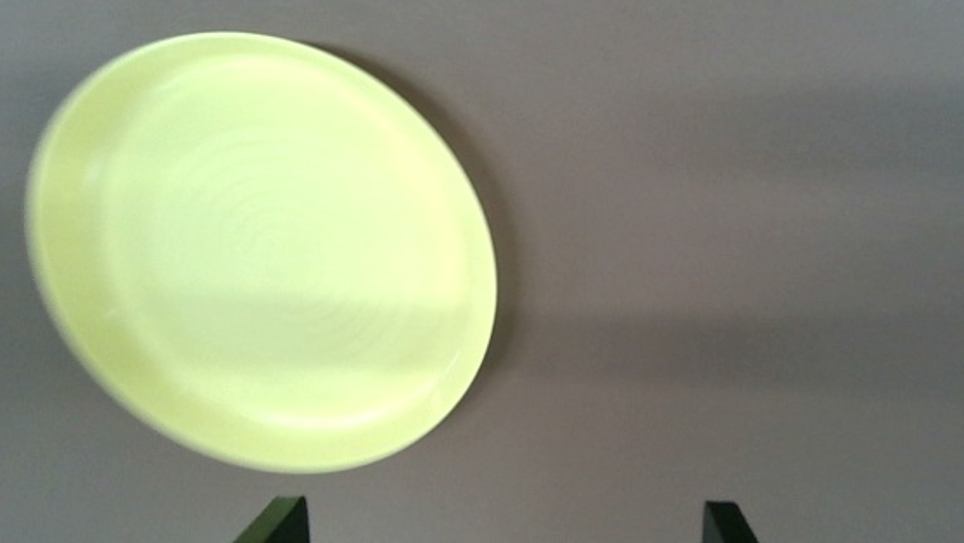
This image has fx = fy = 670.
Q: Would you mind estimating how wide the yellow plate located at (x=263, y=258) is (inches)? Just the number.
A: 7.4
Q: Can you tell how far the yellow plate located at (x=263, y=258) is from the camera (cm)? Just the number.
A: 27.8
